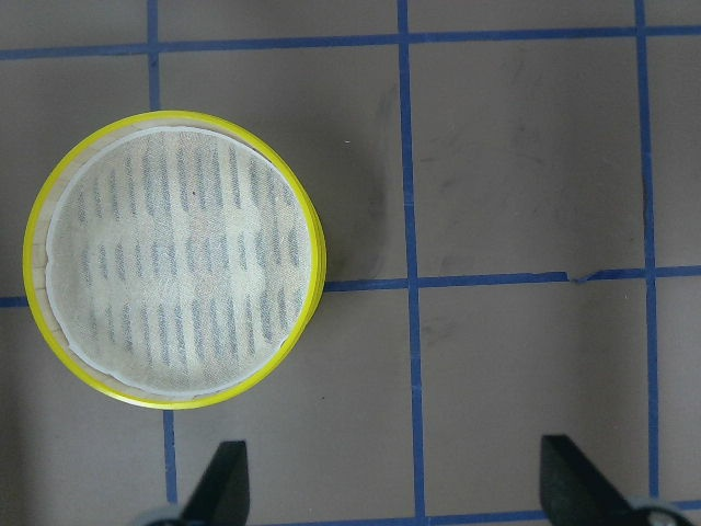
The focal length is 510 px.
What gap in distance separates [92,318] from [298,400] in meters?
0.20

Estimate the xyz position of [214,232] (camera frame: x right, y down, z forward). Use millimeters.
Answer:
(-115, -22, 406)

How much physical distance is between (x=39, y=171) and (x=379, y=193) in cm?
32.7

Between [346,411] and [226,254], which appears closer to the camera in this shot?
[226,254]

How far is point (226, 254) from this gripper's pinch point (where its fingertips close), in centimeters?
28.1

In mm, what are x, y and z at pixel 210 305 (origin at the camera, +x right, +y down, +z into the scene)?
(-118, 37, 407)

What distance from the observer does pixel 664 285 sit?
1.646 feet

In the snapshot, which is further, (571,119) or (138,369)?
(571,119)

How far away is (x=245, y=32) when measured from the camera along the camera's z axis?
1.592 feet

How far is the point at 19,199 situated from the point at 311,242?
31.1 centimetres

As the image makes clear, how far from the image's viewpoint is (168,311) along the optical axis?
1.331 ft

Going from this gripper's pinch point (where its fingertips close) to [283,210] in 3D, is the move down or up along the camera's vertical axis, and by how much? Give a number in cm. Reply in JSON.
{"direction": "up", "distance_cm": 9.9}

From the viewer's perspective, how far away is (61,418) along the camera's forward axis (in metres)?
0.49

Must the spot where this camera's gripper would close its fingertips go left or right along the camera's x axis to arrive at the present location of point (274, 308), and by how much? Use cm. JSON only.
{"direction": "left", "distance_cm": 7.7}

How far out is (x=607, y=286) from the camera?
1.642 feet

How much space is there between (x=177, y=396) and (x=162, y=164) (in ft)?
0.60

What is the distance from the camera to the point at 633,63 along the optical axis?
49.5cm

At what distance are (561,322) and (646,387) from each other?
109mm

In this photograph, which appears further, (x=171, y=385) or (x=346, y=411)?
(x=346, y=411)

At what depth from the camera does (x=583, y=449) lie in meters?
0.50

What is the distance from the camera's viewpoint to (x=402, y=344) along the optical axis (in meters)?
0.50

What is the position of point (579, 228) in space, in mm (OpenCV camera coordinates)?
(219, -31, 498)

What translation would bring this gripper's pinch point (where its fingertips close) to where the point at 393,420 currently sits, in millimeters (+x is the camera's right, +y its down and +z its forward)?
(25, 98, 340)

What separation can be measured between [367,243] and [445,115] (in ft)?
0.48

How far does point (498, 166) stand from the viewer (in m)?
0.49
